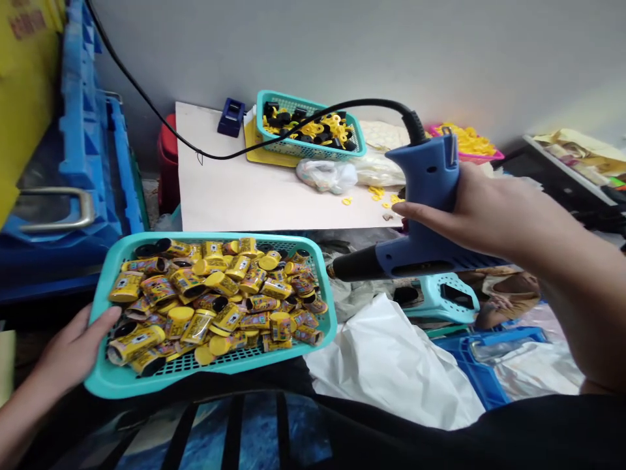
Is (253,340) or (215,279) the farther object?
(253,340)

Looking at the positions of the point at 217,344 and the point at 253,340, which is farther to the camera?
the point at 253,340

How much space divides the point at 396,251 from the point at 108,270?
380 mm

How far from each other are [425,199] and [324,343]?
13.22 inches

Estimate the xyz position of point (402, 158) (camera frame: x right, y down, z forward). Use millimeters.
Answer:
(74, -86, 189)

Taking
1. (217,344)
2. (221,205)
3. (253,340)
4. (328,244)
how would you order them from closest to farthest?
(217,344) < (253,340) < (221,205) < (328,244)

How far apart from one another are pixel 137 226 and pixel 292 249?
31.6 cm

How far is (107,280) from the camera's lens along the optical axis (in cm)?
23.5

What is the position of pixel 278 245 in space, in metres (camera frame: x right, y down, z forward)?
(-0.075, 0.030, 0.422)

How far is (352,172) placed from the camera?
27.25 inches

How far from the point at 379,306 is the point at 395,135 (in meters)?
0.870

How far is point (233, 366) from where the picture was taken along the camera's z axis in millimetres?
267

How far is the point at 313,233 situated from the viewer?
2.905ft

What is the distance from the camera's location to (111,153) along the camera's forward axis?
0.411m

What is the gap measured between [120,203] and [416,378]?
866mm

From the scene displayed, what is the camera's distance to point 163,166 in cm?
57.6

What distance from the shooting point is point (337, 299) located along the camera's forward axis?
583 millimetres

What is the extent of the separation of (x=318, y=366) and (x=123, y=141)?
0.904 m

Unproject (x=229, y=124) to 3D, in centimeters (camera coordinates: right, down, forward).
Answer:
(-24.9, -43.5, 58.6)

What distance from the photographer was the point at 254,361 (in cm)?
28.6

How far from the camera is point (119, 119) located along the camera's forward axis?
1.496 ft

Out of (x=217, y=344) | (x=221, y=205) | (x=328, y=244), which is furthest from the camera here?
(x=328, y=244)
